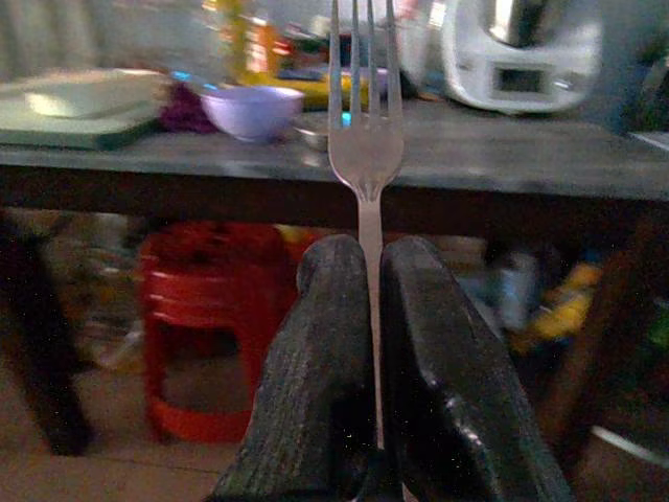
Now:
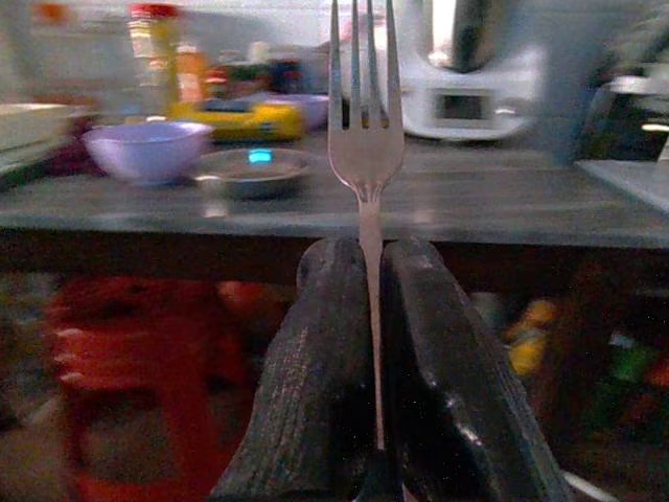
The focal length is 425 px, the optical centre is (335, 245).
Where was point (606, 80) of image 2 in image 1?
[660, 55]
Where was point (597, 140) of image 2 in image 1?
[648, 113]
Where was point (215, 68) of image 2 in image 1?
[279, 40]
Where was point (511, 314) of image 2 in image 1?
[552, 279]
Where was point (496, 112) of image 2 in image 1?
[552, 86]
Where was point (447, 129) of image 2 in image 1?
[505, 101]
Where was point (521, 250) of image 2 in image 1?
[586, 203]
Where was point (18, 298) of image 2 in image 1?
[96, 250]
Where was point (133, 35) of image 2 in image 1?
[203, 8]
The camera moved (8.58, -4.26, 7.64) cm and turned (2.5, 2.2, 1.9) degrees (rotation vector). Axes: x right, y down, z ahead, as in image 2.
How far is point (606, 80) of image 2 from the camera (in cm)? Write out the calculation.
Same point in image 1: (660, 55)
Lens distortion: small
Corrected for the turn = (660, 55) rotated by (-2.5, -2.2, -1.9) degrees = (623, 72)
Parallax in x = 623 - 606 = 17 px
Pixels from centre = 623 - 335 = 288 px
Depth = (focal length × move right - pixels from centre × move ahead) / parallax = (425 × 8.58 - 288 × 7.64) / 17 = (3646.5 - 2200.32) / 17 = 1446.18 / 17 = 85.1 cm
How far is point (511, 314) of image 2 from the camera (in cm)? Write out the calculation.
Same point in image 1: (552, 279)
Lens distortion: small
Corrected for the turn = (552, 279) rotated by (-2.5, -2.2, -1.9) degrees = (534, 290)
Parallax in y = 290 - 314 = -24 px
Pixels from centre = 290 - 245 = 45 px
Depth = (focal length × move down - pixels from centre × move ahead) / parallax = (425 × (-4.26) - 45 × 7.64) / (-24) = (-1810.5 - 343.8) / (-24) = -2154.3 / (-24) = 89.8 cm
